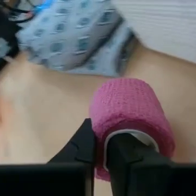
**Question:** Check which of the pink roll near (130,116) and the surface at (60,72) is farther from the camera.
**Answer:** the surface at (60,72)

**Question:** Camera distance of the surface at (101,185)?
**Answer:** 13.6 cm

**Question:** Say which is more distant from the camera: the surface at (136,153) or the surface at (72,53).
**Answer:** the surface at (72,53)

**Question:** Camera distance of the surface at (117,155)?
**Answer:** 7.4 cm

